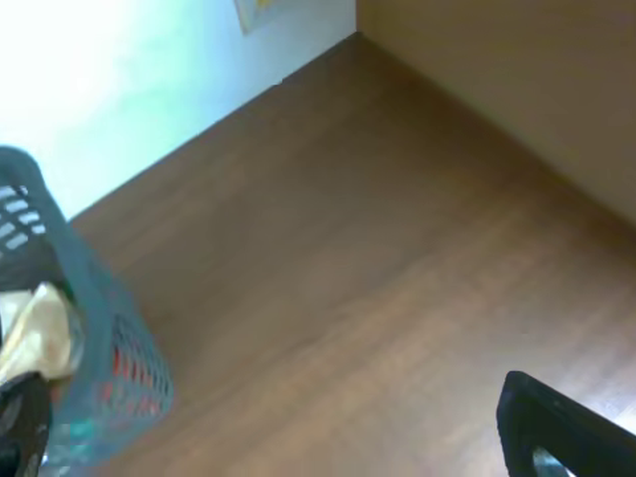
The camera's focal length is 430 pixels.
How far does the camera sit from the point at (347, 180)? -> Maybe 26.8 in.
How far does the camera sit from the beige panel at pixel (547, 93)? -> Maybe 23.3 in.
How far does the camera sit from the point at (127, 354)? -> Maybe 14.9 in.
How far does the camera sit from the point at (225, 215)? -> Maybe 26.5 in.
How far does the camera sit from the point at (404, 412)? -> Maybe 20.6 in.
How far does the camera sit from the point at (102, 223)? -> Maybe 27.0 in.
